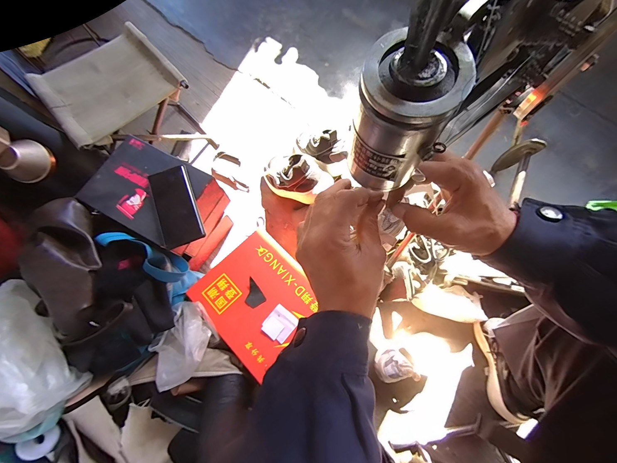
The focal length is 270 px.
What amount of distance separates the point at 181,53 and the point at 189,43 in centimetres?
5.2

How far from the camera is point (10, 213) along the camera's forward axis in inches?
21.91

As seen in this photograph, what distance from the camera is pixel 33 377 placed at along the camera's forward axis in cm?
45.3

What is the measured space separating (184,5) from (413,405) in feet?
4.591

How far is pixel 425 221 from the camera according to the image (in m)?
0.251

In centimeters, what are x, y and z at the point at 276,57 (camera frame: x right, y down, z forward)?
(-10.5, -57.4, 88.8)

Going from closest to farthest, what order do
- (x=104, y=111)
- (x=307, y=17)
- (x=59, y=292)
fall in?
(x=59, y=292) → (x=104, y=111) → (x=307, y=17)

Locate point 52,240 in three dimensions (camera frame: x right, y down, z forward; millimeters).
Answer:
(-450, 15, 471)

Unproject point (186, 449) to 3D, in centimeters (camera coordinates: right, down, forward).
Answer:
(-22.9, 40.7, 50.2)

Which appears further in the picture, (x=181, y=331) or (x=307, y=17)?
(x=307, y=17)

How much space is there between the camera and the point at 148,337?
49.5cm

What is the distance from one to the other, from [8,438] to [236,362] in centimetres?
35.5

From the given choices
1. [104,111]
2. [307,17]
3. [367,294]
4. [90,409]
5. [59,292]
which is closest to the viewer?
[367,294]

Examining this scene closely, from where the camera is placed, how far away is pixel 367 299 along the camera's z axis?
0.248m

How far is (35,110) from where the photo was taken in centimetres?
54.7

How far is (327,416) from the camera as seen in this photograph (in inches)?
8.08

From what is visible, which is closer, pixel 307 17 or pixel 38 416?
pixel 38 416

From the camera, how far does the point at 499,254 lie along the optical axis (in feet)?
0.866

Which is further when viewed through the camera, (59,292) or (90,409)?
(90,409)

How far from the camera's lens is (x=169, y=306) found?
53.0cm

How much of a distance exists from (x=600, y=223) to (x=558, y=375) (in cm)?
22.8

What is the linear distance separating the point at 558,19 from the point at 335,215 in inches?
7.10

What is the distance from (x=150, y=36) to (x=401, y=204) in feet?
3.497
